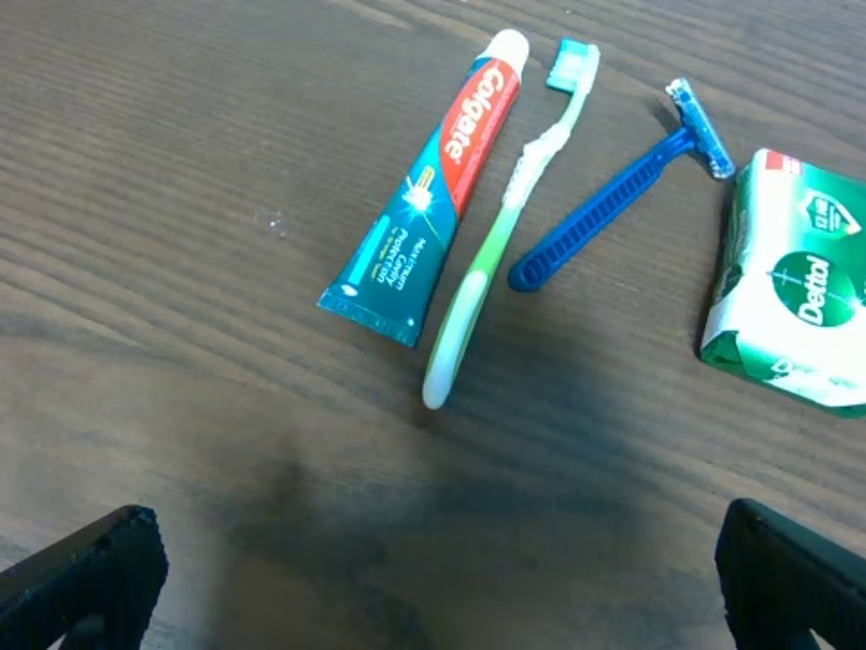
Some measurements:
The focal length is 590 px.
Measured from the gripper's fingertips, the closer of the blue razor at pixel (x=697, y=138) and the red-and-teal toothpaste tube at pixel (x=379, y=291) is the red-and-teal toothpaste tube.
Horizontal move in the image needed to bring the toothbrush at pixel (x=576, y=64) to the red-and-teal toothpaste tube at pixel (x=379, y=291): left.
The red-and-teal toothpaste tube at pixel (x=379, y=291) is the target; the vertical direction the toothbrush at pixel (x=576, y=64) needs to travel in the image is down.
